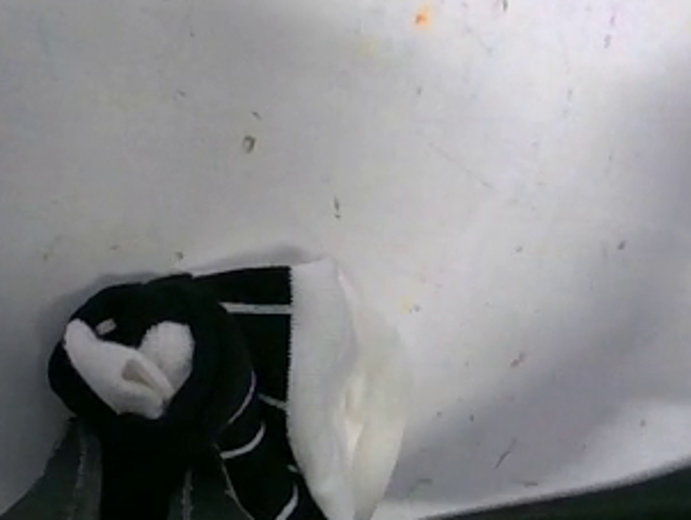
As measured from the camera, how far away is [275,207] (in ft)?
0.546

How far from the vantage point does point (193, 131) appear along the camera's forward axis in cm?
15.0

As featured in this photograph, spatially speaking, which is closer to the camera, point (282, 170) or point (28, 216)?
point (28, 216)

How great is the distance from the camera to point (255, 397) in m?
0.145

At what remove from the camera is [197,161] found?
15.2cm

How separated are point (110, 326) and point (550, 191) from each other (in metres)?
0.119

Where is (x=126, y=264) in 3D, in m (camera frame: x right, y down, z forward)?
(-0.037, 0.001, 0.149)

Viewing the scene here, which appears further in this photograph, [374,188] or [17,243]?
[374,188]

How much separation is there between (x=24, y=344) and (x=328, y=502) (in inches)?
2.42

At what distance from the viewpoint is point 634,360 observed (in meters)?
0.267

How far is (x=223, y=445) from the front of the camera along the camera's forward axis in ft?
0.455

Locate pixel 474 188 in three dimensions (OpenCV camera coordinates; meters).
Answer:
(0.027, -0.015, 0.201)

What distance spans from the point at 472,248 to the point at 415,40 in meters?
0.051

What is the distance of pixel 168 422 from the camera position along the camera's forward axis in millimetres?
129

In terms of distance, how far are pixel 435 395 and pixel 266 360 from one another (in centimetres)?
7.5

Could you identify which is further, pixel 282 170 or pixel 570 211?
pixel 570 211

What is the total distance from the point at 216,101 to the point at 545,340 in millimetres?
120

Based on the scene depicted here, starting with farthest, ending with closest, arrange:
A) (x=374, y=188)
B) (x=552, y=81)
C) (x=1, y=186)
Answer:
(x=552, y=81) > (x=374, y=188) > (x=1, y=186)

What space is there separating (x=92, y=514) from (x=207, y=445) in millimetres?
33

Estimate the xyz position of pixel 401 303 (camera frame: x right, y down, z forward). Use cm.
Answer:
(1.1, 1.0, 19.7)

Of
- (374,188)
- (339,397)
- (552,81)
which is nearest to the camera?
(339,397)

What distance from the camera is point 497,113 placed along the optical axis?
0.199m

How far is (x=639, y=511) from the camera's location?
0.568ft
